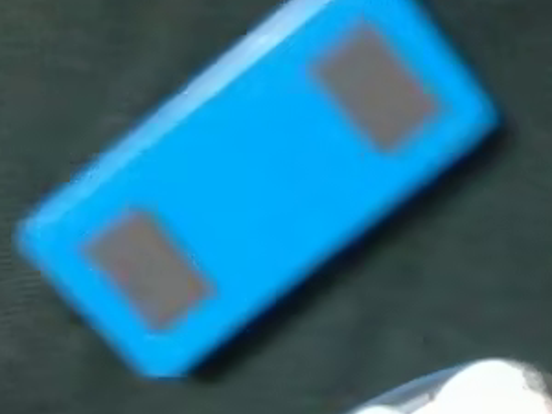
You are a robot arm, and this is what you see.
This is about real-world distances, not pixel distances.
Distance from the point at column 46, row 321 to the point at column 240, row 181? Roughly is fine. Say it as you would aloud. eight centimetres
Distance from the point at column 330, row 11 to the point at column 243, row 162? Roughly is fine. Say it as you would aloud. four centimetres
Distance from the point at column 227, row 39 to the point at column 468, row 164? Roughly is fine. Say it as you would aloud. seven centimetres
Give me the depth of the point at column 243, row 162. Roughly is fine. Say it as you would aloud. twenty-seven centimetres
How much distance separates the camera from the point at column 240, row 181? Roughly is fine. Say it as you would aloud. twenty-seven centimetres
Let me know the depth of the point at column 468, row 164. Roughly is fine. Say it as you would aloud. thirty centimetres
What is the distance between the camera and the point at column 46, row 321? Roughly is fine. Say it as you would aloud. thirty-one centimetres
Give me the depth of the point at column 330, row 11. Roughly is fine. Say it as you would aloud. twenty-six centimetres
